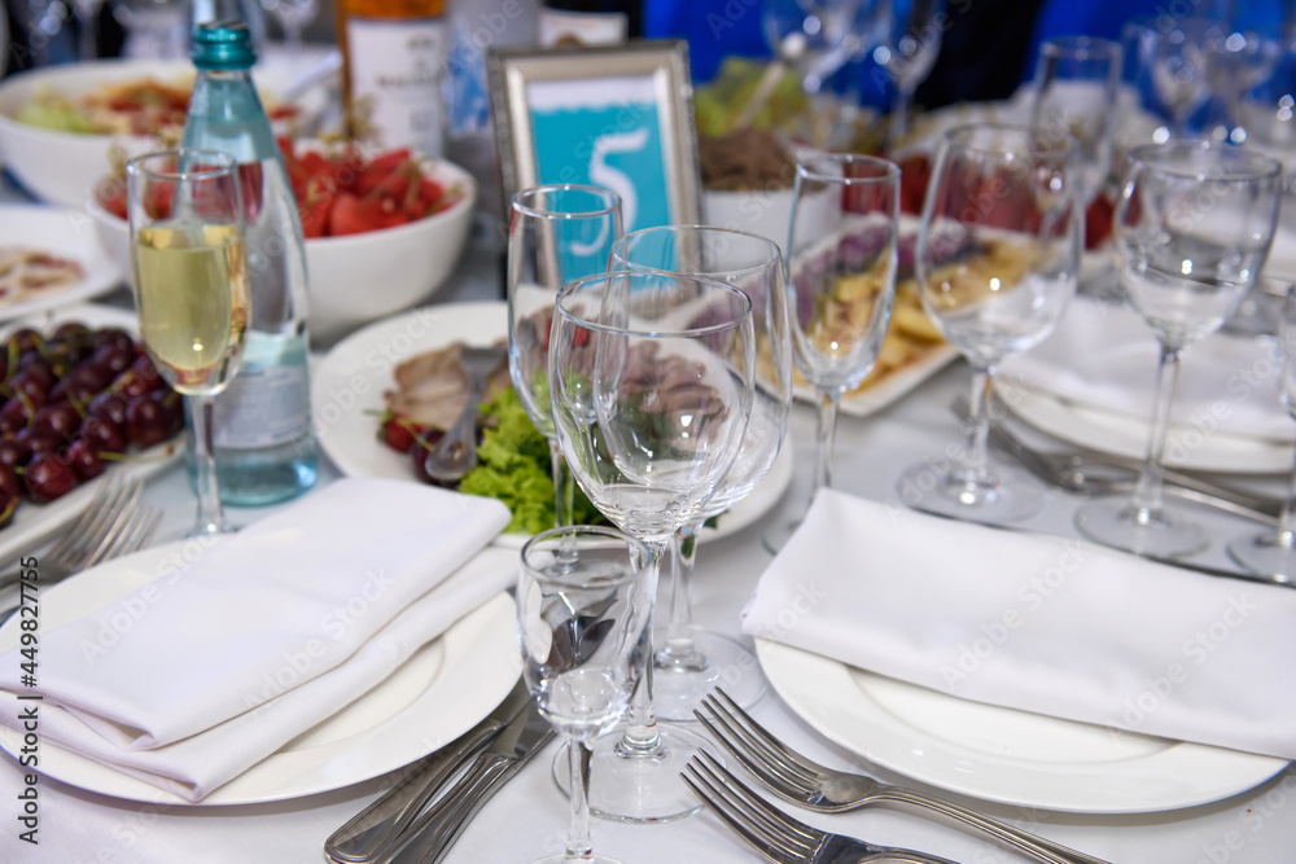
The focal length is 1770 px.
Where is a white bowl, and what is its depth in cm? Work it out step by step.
Pixel: (359, 259)
Edge pixels: (114, 259), (460, 251)
Apparent size = sqrt((460 - 114)**2 + (259 - 251)**2) = 346 px
Actual size ~ 20.8 cm
Distance from the camera = focal length * actual size / apparent size = 1770 * 20.8 / 346 = 106.4 cm
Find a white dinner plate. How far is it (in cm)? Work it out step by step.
Pixel: (412, 337)
Edge pixels: (315, 368), (782, 492)
Apparent size = sqrt((782 - 315)**2 + (492 - 368)**2) = 483 px
Actual size ~ 26.7 cm
Distance from the camera = focal length * actual size / apparent size = 1770 * 26.7 / 483 = 97.8 cm
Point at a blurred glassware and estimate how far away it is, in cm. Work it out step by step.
Pixel: (1181, 297)
Edge pixels: (1134, 549), (1208, 141)
Apparent size = sqrt((1208 - 1134)**2 + (549 - 141)**2) = 415 px
Actual size ~ 20.6 cm
Distance from the camera = focal length * actual size / apparent size = 1770 * 20.6 / 415 = 87.9 cm
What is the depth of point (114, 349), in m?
0.951
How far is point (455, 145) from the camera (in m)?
1.240
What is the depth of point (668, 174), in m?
1.116
